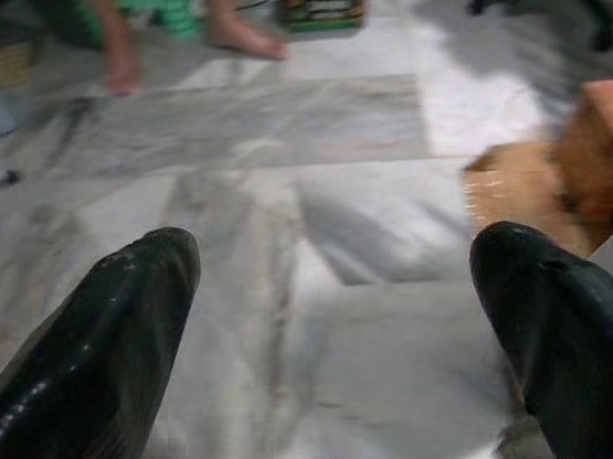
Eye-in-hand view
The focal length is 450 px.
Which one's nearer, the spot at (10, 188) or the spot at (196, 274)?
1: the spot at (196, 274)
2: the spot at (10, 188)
1
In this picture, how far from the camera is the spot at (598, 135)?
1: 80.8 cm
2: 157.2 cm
1
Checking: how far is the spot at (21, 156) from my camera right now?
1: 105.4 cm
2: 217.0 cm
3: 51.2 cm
1
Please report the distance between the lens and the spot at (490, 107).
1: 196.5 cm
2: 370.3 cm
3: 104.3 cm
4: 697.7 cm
3
